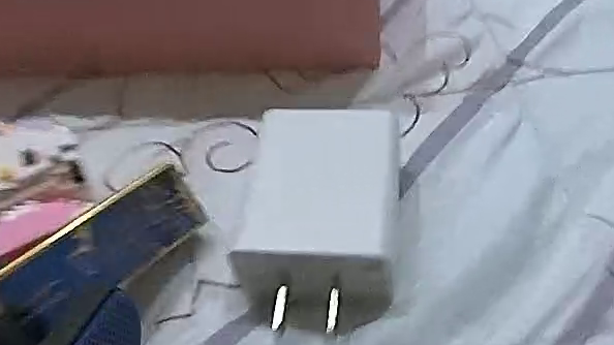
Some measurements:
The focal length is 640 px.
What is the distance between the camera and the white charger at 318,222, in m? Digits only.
0.147
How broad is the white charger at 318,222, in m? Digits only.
0.036
